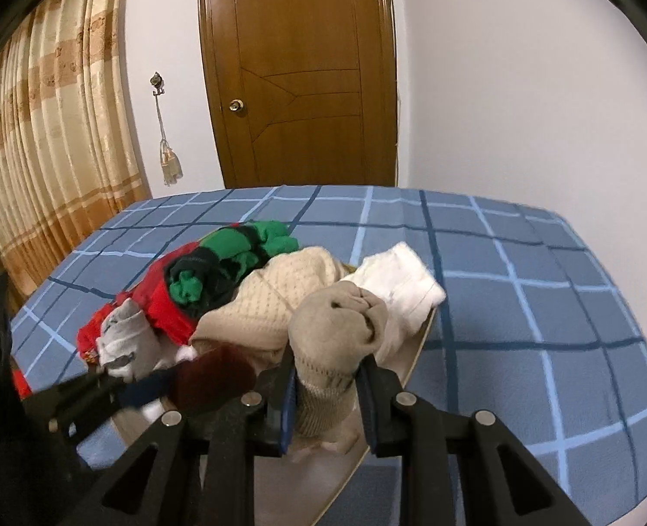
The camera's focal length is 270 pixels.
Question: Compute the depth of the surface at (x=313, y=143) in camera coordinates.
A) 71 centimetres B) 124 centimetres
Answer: B

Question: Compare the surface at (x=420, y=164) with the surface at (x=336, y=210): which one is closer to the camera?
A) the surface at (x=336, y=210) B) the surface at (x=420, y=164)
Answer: A

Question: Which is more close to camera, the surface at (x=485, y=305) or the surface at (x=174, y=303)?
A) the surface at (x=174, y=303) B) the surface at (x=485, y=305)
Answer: A

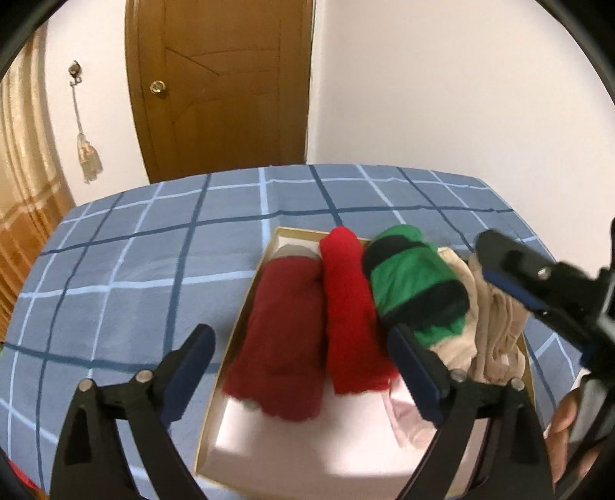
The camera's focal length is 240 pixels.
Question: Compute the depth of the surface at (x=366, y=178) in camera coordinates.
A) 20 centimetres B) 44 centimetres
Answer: B

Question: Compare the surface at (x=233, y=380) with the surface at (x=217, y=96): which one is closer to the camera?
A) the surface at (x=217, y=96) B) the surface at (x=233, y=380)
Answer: B

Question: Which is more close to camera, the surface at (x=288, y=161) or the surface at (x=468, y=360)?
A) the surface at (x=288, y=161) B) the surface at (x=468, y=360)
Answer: B

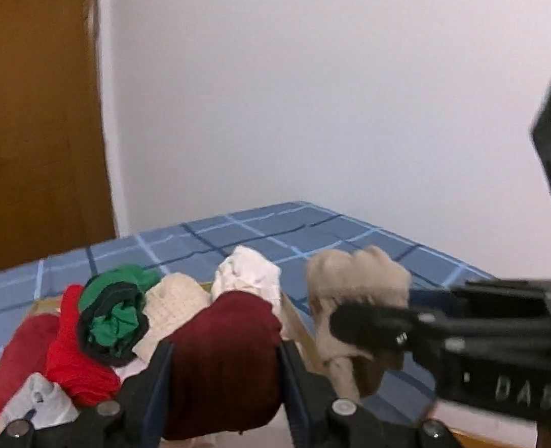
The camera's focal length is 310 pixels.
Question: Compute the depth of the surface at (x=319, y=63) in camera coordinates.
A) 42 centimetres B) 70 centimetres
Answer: B

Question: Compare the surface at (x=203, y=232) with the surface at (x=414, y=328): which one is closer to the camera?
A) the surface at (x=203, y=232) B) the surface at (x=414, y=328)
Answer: B

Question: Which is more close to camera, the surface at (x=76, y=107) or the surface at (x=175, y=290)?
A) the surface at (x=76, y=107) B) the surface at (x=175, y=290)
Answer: B

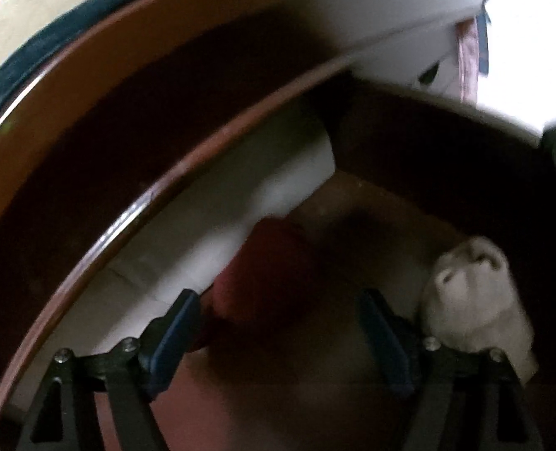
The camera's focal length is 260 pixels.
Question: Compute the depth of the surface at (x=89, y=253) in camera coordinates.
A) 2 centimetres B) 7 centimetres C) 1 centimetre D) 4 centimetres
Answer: B

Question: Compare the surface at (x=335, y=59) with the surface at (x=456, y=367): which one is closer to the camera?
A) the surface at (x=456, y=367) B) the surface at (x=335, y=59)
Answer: A

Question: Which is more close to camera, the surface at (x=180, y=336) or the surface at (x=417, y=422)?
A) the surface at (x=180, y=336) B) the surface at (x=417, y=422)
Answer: B

